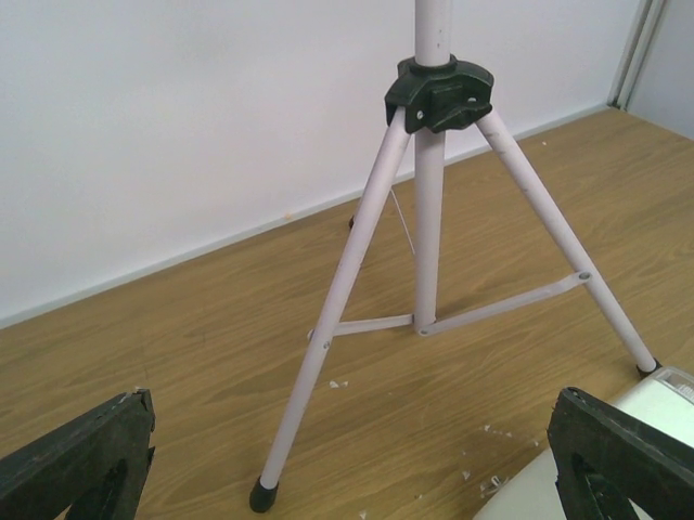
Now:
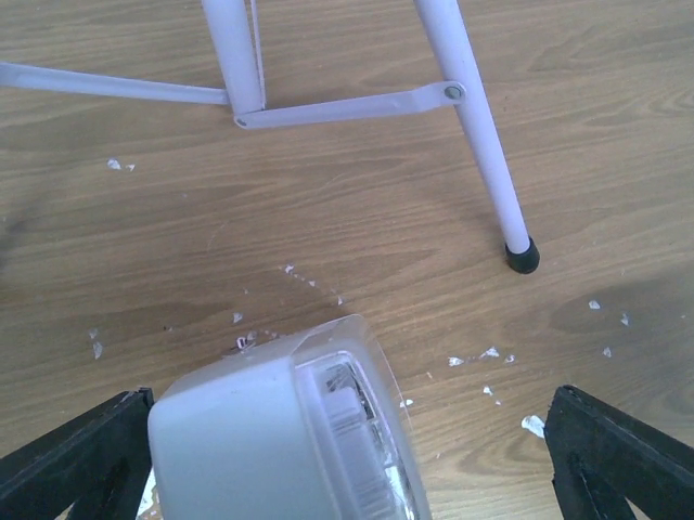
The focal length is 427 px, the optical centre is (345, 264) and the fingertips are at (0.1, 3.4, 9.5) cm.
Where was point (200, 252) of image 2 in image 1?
[418, 432]
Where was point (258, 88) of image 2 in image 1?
[434, 306]
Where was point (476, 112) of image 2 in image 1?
[599, 283]
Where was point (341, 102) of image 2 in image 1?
[508, 299]
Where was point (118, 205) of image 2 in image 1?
[347, 412]
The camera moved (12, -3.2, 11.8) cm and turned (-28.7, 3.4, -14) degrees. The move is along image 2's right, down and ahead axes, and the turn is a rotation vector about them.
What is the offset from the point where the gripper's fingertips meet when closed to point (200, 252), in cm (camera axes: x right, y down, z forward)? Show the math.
Same point in image 1: (418, 432)
Lens distortion: small
With the camera's turn undone = (418, 432) rotated by (28.7, -3.4, 14) degrees = (374, 220)
Shift in x = 374 - 200 = 174 px
Pixels from centre = 374 - 345 = 29 px
Depth = (focal length * move right - pixels from centre * move ahead) / shift = (427 * 12 - 29 * 11.8) / 174 = (5124 - 342.2) / 174 = 4781.8 / 174 = 27.5 cm
Right of the camera = (x - centre x) * depth / focal length = (200 - 345) * 27.5 / 427 = -9.3 cm
Down from the camera = (y - centre y) * depth / focal length = (252 - 264) * 27.5 / 427 = -0.8 cm
From the fingertips = (right, down, depth) - fingertips = (-9.3, -0.8, 27.5) - (0.1, 3.4, 9.5) = (-9.4, -4.2, 18.0) cm
Would closing now pinch that exact spot? no
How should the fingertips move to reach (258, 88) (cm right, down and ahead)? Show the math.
Same point in image 1: (434, 306)
Lens distortion: small
With the camera's turn undone = (434, 306) rotated by (28.7, -3.4, 14) degrees = (427, 105)
Shift in x = 427 - 258 = 169 px
Pixels from centre = 427 - 345 = 82 px
Depth = (focal length * move right - pixels from centre * move ahead) / shift = (427 * 12 - 82 * 11.8) / 169 = (5124 - 967.6) / 169 = 4156.4 / 169 = 24.6 cm
Right of the camera = (x - centre x) * depth / focal length = (258 - 345) * 24.6 / 427 = -5.0 cm
Down from the camera = (y - centre y) * depth / focal length = (88 - 264) * 24.6 / 427 = -10.1 cm
From the fingertips = (right, down, depth) - fingertips = (-5.0, -10.1, 24.6) - (0.1, 3.4, 9.5) = (-5.1, -13.5, 15.1) cm
Would closing now pinch that exact spot? no
